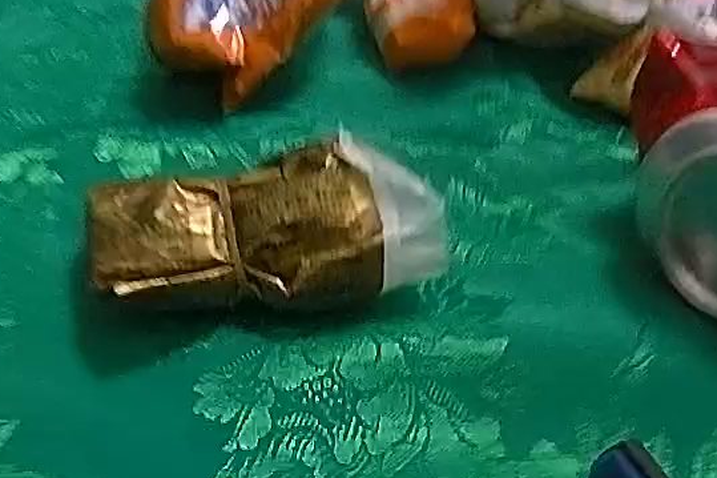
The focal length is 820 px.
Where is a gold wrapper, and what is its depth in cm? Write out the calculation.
Pixel: (245, 240)
Opposite edges: (88, 274), (440, 203)
Span in pixels = √((440 - 88)² + (274 - 203)²) = 359 px
Real span ≈ 9.0 cm
Distance from the camera = focal length · real span / span in pixels = 820 · 9.0 / 359 = 20.6 cm
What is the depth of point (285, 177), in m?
0.211
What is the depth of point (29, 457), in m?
0.182
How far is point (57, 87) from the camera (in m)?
0.299
